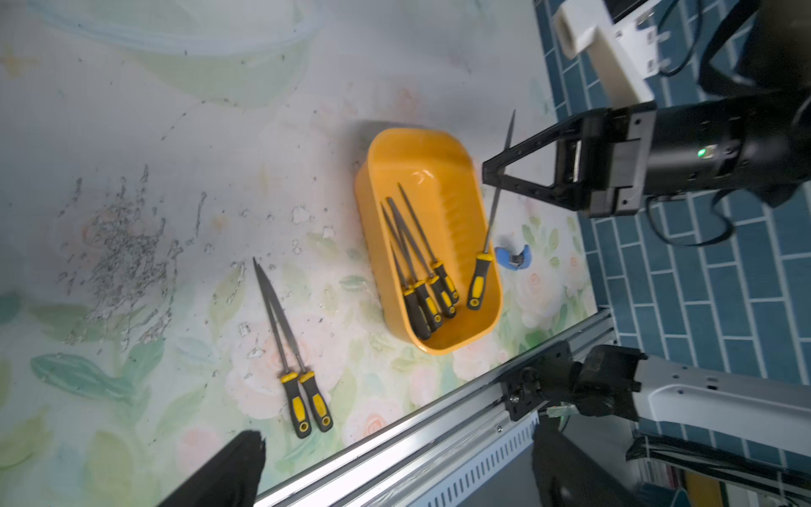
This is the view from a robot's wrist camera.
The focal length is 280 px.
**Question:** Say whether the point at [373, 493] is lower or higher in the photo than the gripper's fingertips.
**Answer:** lower

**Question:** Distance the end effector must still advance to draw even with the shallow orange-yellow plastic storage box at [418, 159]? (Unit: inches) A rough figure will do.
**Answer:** around 13 in

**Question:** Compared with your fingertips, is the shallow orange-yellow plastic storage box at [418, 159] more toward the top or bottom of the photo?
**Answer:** top

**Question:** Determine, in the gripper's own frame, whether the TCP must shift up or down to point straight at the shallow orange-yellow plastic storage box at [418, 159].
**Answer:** up

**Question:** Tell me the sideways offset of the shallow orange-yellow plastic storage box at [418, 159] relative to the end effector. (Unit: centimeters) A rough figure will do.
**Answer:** 3 cm to the right

